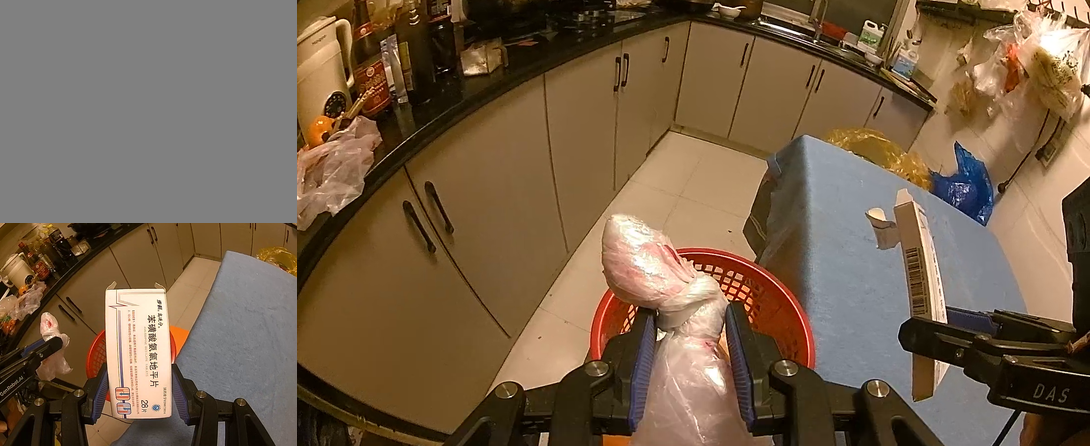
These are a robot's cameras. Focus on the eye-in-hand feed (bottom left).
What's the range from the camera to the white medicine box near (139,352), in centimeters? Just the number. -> 10
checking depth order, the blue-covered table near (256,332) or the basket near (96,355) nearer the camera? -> blue-covered table
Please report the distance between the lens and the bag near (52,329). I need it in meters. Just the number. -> 0.17
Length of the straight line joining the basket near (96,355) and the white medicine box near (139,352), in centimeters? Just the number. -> 26
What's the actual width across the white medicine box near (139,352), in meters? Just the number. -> 0.05
